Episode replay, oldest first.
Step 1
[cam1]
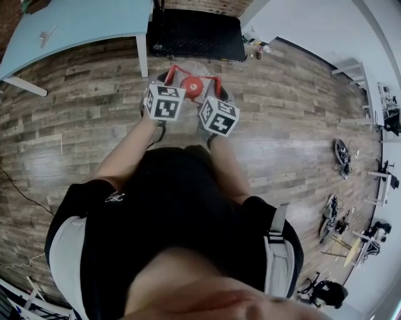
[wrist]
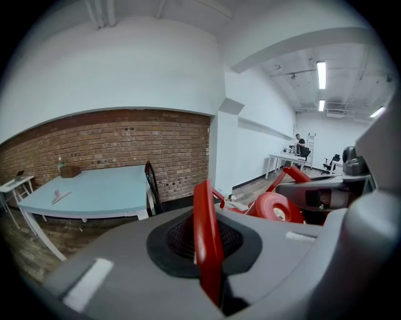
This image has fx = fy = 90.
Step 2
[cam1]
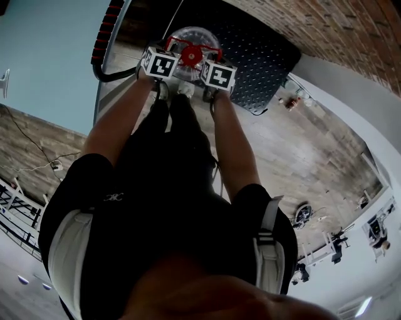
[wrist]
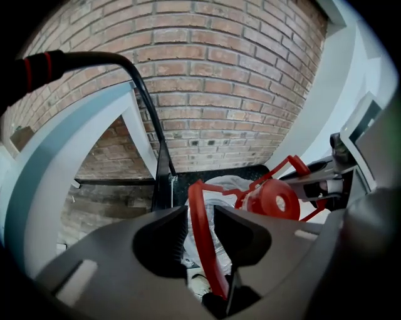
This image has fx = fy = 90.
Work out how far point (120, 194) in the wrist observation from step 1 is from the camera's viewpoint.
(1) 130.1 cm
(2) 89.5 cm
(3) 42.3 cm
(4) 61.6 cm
3
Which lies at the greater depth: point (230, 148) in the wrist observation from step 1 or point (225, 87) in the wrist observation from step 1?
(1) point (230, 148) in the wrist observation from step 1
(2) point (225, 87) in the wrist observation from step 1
1
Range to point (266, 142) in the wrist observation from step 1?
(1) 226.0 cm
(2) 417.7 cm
1
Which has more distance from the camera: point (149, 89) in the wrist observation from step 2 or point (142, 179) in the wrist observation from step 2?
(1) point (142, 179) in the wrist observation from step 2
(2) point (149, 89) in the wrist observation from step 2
1
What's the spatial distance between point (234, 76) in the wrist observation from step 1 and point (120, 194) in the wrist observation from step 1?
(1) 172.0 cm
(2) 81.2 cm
1
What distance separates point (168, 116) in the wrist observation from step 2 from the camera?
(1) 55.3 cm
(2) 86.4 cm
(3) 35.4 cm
3
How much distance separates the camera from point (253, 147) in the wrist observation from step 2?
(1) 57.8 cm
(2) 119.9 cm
1
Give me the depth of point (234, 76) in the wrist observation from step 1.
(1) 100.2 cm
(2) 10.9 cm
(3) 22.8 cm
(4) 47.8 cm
1
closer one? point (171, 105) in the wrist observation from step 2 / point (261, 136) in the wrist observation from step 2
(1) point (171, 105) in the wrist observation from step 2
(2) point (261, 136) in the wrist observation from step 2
1
